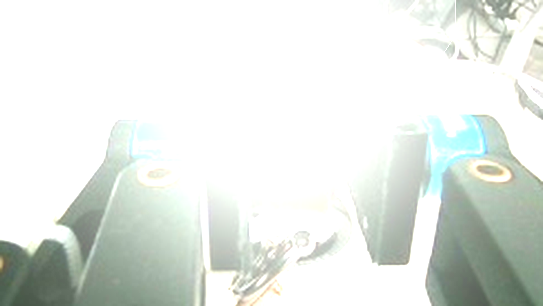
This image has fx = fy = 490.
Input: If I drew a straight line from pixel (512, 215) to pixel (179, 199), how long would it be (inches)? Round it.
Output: About 2 inches
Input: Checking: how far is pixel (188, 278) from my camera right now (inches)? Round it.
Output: About 2 inches
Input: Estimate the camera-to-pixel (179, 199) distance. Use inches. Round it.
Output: About 3 inches
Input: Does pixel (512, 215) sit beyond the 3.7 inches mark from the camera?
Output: No
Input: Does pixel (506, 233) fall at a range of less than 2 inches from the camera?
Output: No
